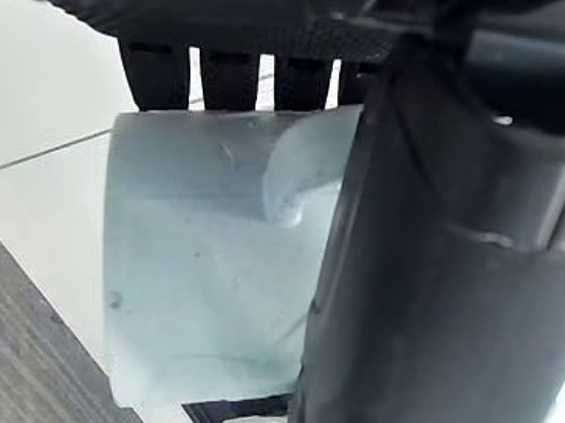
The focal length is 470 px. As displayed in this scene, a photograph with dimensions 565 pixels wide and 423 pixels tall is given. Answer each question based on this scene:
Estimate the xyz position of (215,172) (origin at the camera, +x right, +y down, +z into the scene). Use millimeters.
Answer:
(-14, -8, 99)

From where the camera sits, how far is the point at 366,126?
63 millimetres

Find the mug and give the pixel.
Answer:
(202, 248)

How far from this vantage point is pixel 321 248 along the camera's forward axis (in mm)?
91

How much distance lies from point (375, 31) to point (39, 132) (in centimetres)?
77.8

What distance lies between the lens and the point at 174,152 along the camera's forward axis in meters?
0.103

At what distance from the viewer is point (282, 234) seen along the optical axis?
0.093 m

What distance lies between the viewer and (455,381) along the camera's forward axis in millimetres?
55

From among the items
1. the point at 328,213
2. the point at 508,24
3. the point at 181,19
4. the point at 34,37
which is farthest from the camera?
the point at 34,37

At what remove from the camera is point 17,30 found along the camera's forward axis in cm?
63.4

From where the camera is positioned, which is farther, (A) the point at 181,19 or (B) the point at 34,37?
(B) the point at 34,37

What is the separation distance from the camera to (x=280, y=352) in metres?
0.096

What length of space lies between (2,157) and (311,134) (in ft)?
2.772

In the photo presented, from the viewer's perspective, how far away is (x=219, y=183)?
9.7cm

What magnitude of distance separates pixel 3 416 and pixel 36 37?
61.2 centimetres

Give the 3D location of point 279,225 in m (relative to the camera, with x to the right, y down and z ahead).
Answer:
(-0.001, 0.003, 0.092)

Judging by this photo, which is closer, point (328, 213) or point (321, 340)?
point (321, 340)

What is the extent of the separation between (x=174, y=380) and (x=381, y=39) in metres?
0.080
